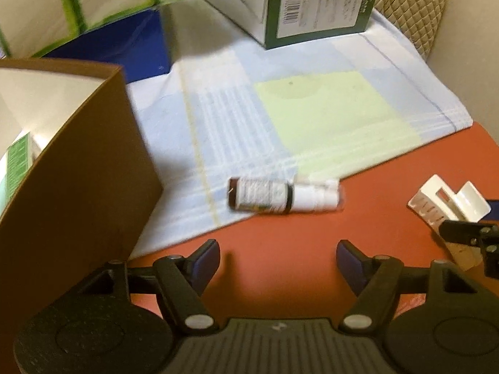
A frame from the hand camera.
**Suppose a half-photo thumbnail must include the clip. Which half, left or right, should it show?**
right

**For a vector drawn from the white cap at <314, 196> to the clip in image coordinates, does its horizontal component point left or right?**
right

**Splitting the photo down the middle, which half would be wrong to throw away if the part of the blue box at <123, 46> is needed, right or left?**
left

